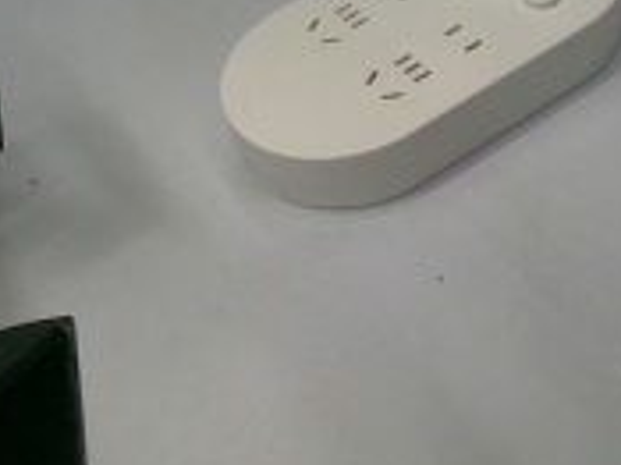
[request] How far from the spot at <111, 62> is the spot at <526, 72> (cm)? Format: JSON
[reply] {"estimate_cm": 21.0}
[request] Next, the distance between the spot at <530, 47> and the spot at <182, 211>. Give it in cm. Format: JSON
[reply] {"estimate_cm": 15.1}
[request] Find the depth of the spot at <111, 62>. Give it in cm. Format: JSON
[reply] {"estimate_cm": 39.6}
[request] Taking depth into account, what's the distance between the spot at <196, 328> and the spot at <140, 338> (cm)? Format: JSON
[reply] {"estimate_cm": 2.2}
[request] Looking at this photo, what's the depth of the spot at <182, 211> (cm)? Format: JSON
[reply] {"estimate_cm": 32.2}
